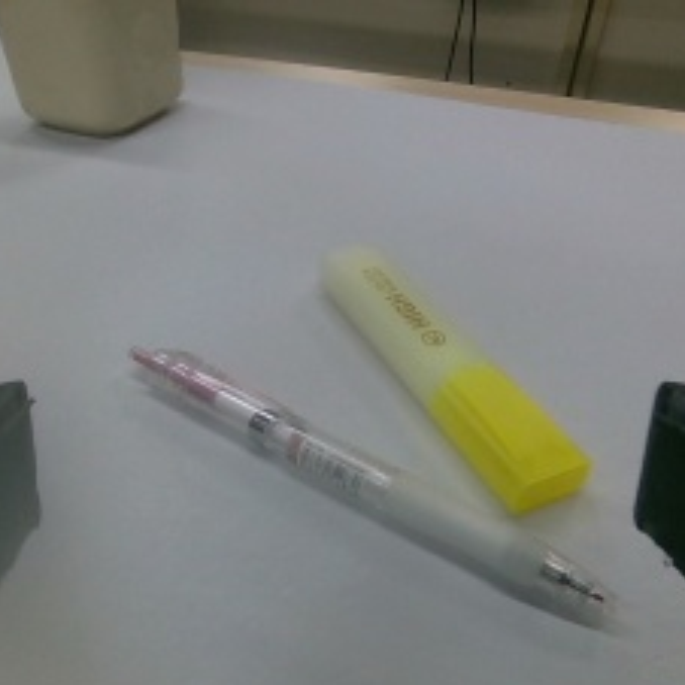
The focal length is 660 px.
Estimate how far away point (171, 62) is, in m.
0.384
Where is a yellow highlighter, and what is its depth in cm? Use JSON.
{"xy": [528, 459], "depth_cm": 16.3}
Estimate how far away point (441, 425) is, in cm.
18.5
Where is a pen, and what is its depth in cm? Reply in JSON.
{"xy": [483, 541], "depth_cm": 15.3}
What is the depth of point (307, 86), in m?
0.432
